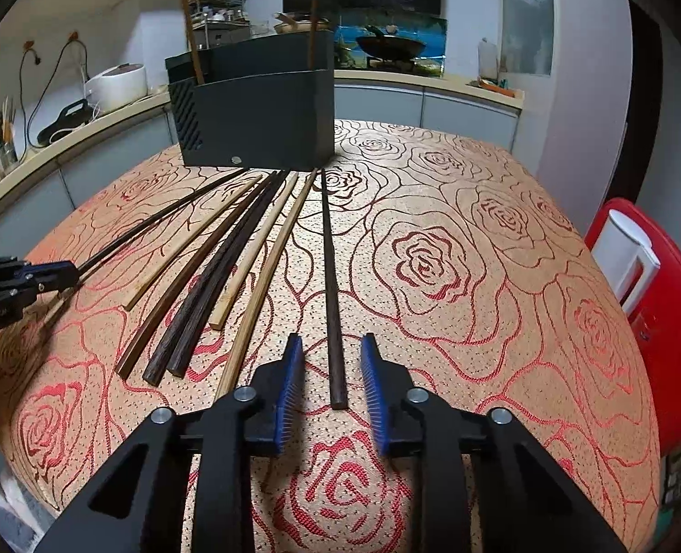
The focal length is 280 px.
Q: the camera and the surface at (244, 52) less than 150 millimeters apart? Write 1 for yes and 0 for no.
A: 0
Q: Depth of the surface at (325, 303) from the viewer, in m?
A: ~0.154 meters
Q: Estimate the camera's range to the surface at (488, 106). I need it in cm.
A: ~79.4 centimeters
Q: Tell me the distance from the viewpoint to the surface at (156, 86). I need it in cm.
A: ~83.9 centimeters
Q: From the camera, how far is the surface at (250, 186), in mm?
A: ~263 millimeters
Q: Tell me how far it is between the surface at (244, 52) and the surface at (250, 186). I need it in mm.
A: ~181 millimeters
